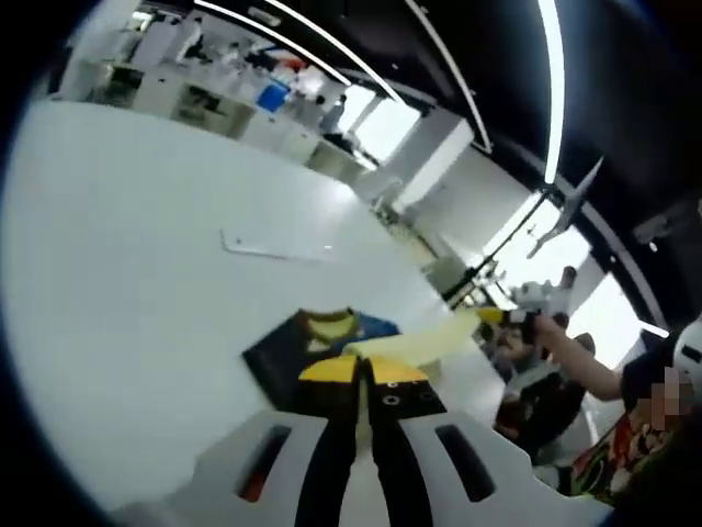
depth reading for the spot at x=414, y=276	32.3 inches
the spot at x=406, y=327 depth value	20.9 inches
estimated depth of the spot at x=317, y=100	143.8 inches
far object the spot at x=400, y=403 vs the spot at x=362, y=103	the spot at x=362, y=103
closer to viewer the spot at x=310, y=408 vs the spot at x=339, y=220	the spot at x=310, y=408
measured distance the spot at x=362, y=103 to the spot at x=400, y=403	252.6 inches
